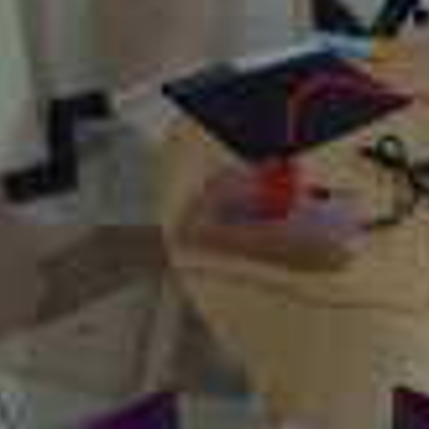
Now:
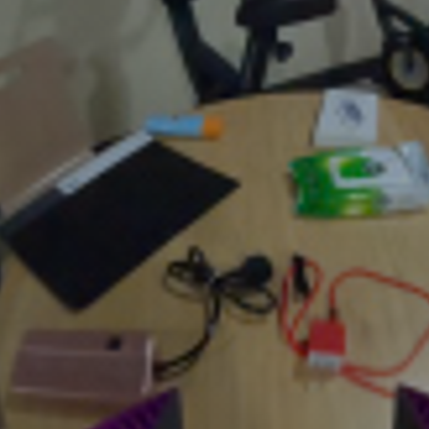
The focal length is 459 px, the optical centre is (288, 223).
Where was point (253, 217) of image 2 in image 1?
[427, 132]
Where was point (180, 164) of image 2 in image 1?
[353, 75]
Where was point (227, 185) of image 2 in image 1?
[401, 101]
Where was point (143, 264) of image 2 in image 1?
[328, 144]
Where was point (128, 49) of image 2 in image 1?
out of view
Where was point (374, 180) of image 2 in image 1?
out of view
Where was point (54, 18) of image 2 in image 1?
out of view
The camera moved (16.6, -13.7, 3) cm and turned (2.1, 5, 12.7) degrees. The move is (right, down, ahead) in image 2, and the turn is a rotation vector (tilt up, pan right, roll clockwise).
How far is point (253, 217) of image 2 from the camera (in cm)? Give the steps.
In image 1: (427, 132)
Lens distortion: too large to triangulate
Depth: about 64.0 cm
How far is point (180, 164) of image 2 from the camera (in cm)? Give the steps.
In image 1: (353, 75)
Lens distortion: too large to triangulate
Depth: about 71.9 cm
